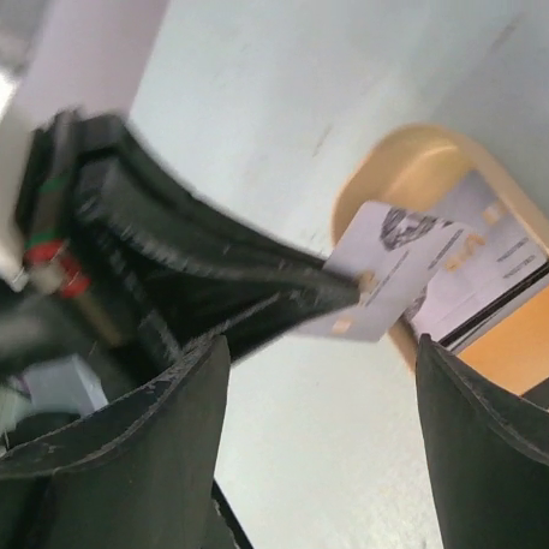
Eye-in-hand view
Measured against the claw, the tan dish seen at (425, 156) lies right.
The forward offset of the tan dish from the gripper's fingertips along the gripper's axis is 7.0 in.
